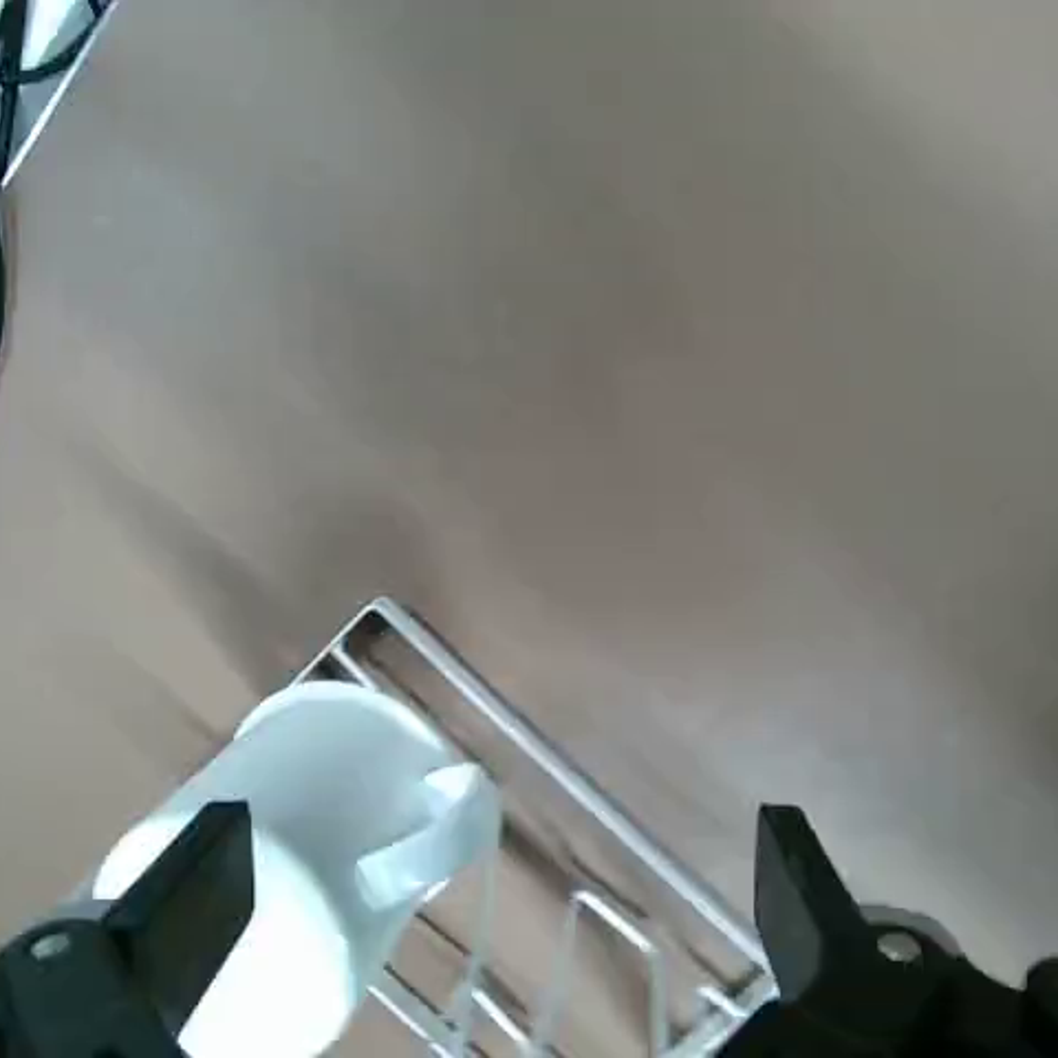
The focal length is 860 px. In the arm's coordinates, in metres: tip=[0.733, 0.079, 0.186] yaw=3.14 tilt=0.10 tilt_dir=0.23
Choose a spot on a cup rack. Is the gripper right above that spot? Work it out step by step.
Cup rack: pixel (624, 922)
Spot straight below the gripper: (585, 601)
Gap right in the picture ~ 0.015 m
Gap up in the picture ~ -0.137 m
Picture right, in the arm's axes = (cos(yaw), sin(yaw)) = (cos(3.14), sin(3.14)) = (-1.000, 0.002)
Picture up, in the arm's axes = (-sin(yaw), cos(yaw)) = (-0.002, -1.000)
Move = gap right * picture right + gap up * picture up = 0.015 * (-1.000, 0.002) + (-0.137) * (-0.002, -1.000) = (-0.015, 0.137) m
New position = tip + move = (0.733, 0.079) + (-0.015, 0.137) = (0.718, 0.216) m
Distance to move = sqrt((-0.015)**2 + 0.137**2) = 0.138 m
Lined up (within 0.02 m)? 0.138 >= 0.02, so no
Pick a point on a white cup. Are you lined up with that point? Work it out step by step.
White cup: pixel (320, 847)
Spot straight below the gripper: (585, 601)
Gap right in the picture ~ -0.047 m
Gap up in the picture ~ -0.021 m
Picture right, in the arm's axes = (cos(yaw), sin(yaw)) = (cos(3.14), sin(3.14)) = (-1.000, 0.002)
Picture up, in the arm's axes = (-sin(yaw), cos(yaw)) = (-0.002, -1.000)
Move = gap right * picture right + gap up * picture up = -0.047 * (-1.000, 0.002) + (-0.021) * (-0.002, -1.000) = (0.047, 0.021) m
New position = tip + move = (0.733, 0.079) + (0.047, 0.021) = (0.780, 0.100) m
Distance to move = sqrt(0.047**2 + 0.021**2) = 0.051 m
Lined up (within 0.02 m)? 0.051 >= 0.02, so no
